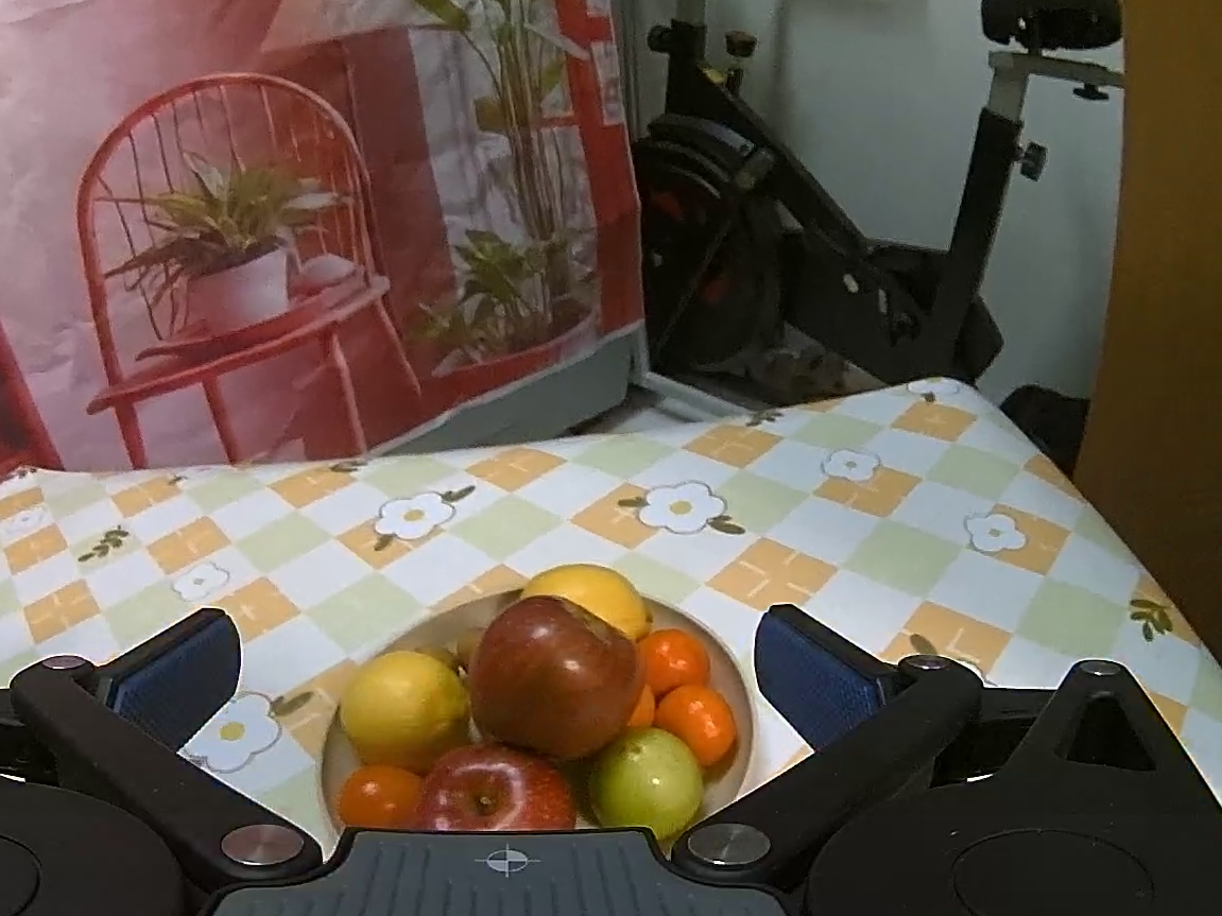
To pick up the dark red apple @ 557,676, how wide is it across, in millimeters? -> I'd put it at 64 millimeters.
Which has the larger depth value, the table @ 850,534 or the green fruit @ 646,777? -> That's the table.
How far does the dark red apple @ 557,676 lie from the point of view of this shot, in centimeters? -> Approximately 27 centimeters.
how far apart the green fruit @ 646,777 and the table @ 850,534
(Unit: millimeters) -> Straight line: 233 millimeters.
